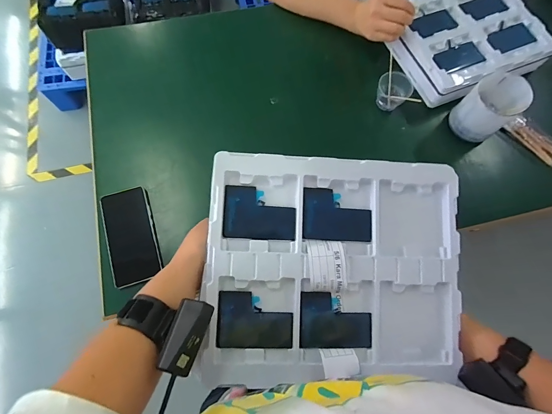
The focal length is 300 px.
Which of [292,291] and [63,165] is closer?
[292,291]

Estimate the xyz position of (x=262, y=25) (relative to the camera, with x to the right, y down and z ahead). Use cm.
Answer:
(-3.0, -41.3, 67.9)

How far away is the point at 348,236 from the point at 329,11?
1.758 feet

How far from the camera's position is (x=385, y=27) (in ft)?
1.886

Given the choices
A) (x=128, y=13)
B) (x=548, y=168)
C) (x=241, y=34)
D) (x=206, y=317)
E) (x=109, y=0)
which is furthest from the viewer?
(x=128, y=13)

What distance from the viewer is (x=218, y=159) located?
37.4 cm

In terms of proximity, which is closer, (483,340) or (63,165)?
(483,340)

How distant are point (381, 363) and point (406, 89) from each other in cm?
49.8

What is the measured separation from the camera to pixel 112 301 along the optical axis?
0.479 metres

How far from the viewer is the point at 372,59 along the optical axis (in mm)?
662

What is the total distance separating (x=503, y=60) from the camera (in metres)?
0.591

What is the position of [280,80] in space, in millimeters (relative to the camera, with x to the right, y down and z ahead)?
(9, -293, 693)

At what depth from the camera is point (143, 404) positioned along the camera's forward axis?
0.277 metres

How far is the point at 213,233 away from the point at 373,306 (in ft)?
0.725

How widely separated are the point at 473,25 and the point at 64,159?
162.2 centimetres

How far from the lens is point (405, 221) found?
0.401 meters

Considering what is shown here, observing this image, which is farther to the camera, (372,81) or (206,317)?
(372,81)

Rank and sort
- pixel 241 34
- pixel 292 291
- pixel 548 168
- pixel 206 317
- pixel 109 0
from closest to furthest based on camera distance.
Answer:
pixel 206 317, pixel 292 291, pixel 548 168, pixel 241 34, pixel 109 0

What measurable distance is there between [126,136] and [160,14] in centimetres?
97.1

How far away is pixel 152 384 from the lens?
290 mm

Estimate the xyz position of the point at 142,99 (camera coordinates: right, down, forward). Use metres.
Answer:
(-0.283, -0.227, 0.635)

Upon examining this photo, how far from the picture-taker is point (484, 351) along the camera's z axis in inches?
14.55

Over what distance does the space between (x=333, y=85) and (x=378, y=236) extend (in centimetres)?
42.9
